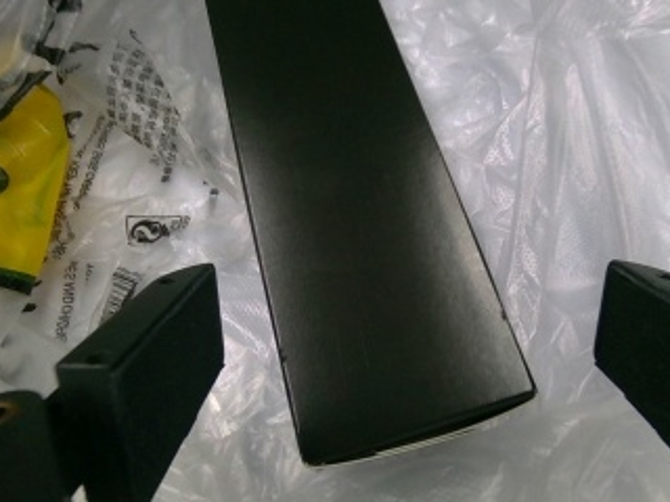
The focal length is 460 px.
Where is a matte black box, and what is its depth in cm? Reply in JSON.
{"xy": [403, 367], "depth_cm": 9.0}
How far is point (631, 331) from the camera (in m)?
0.085
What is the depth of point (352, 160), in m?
0.108
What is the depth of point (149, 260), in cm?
15.6
